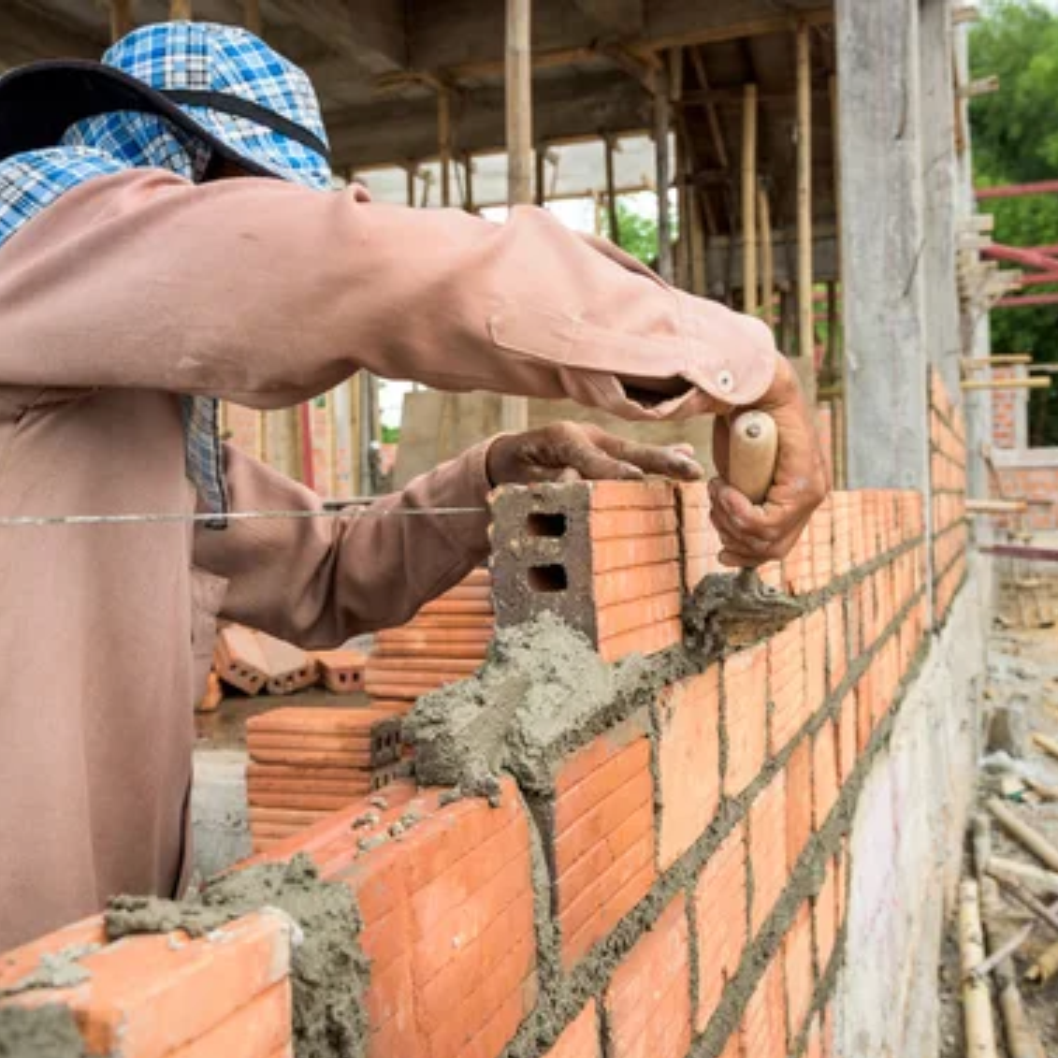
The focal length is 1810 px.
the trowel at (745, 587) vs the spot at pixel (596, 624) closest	the spot at pixel (596, 624)
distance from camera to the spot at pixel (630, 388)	1.23 m
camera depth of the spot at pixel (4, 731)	1.16 m
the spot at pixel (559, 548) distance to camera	1.33 m
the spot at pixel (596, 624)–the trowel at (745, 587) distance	0.27 m
